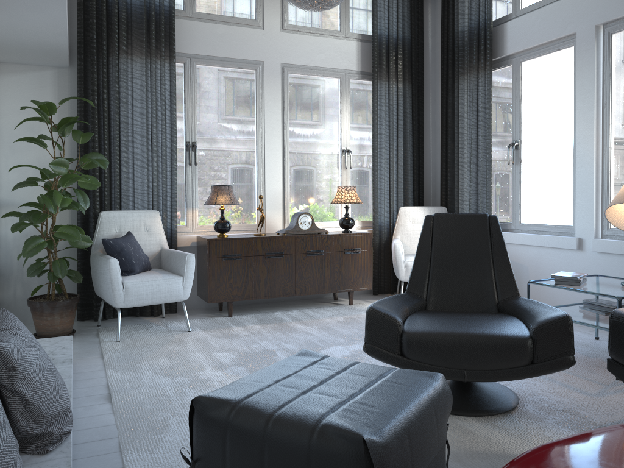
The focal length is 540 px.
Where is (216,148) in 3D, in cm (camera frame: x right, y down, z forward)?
(-80, -54, 452)

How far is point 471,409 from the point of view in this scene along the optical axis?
2.22 m

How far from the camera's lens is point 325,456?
4.00 ft

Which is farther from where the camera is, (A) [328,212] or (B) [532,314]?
(A) [328,212]

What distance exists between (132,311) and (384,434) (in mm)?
3316

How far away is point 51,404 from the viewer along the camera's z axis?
167 centimetres

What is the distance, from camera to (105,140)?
13.1 feet

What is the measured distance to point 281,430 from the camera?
50.9 inches

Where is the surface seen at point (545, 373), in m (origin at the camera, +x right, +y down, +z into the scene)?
(0.90, 0.62, 2.08)

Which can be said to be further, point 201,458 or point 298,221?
point 298,221

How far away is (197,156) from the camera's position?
446cm

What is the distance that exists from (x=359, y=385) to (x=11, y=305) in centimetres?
334

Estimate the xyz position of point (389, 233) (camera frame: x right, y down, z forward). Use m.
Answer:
(0.73, 0.19, 5.05)

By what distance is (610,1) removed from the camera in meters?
3.63

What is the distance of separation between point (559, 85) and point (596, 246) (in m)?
1.26

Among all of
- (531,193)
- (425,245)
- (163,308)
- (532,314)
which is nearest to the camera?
(532,314)

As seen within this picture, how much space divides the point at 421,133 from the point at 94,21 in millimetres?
2999

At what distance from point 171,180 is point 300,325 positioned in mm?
1520

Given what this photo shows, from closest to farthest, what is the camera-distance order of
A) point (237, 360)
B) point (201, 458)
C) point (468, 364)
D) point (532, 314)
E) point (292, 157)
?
point (201, 458), point (468, 364), point (532, 314), point (237, 360), point (292, 157)

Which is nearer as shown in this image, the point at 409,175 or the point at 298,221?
the point at 298,221

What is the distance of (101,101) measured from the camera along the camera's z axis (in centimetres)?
403

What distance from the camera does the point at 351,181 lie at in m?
5.04

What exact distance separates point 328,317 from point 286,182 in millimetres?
1291
